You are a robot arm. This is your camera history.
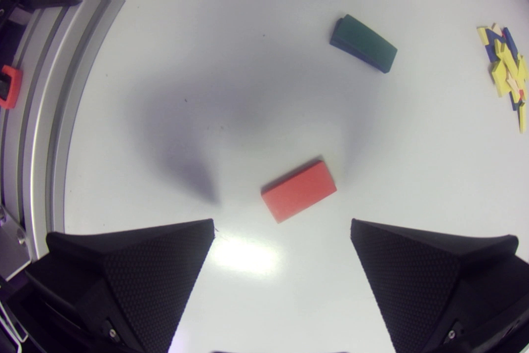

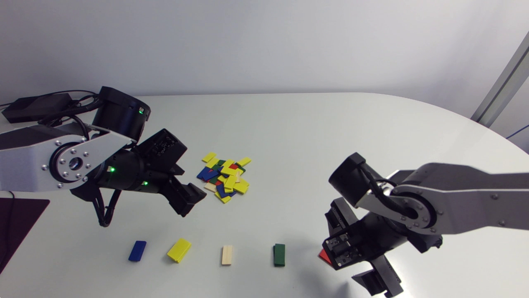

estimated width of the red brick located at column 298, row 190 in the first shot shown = 2.2 cm
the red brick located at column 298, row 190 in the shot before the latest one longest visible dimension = 4.2 cm
